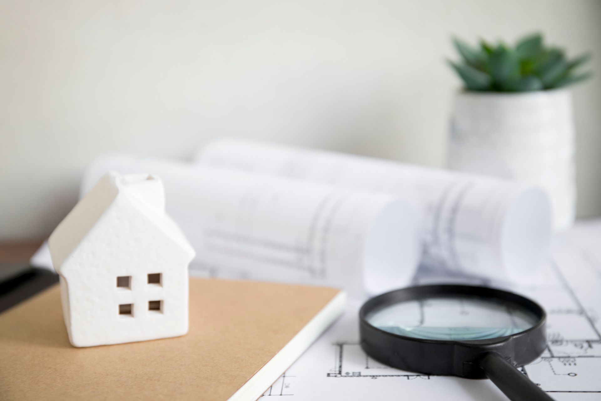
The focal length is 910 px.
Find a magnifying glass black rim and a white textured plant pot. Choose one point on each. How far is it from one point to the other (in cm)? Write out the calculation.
Magnifying glass black rim: at (449, 349), depth ≈ 42.2 cm
White textured plant pot: at (519, 142), depth ≈ 64.8 cm
Gap in the image plane ≈ 14.0 cm
Depth gap = 64.8 − 42.2 = 22.6 cm
Distance = √(gap in the image plane² + depth gap²) = √(14.0² + 22.6²) = 26.6 cm
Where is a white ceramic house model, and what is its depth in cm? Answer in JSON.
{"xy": [121, 264], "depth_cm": 43.7}
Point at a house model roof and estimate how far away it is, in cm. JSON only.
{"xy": [102, 201], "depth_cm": 44.1}
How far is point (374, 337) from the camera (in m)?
0.445
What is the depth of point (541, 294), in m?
0.543
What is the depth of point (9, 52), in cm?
70.0
